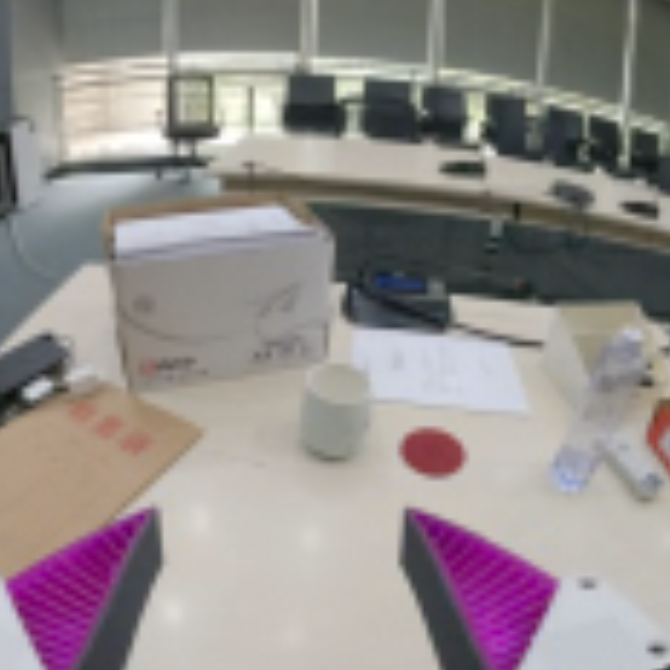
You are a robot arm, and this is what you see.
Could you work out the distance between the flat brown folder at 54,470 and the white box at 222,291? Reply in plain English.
About 33.3 cm.
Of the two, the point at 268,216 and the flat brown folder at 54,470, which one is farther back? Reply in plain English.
The point at 268,216 is the farther one.
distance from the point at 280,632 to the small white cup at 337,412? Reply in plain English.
Somewhere around 26.5 cm.
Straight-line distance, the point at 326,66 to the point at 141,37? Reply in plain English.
~198.1 cm
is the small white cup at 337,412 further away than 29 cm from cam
Yes
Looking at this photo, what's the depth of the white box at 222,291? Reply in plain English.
67.9 cm or so.
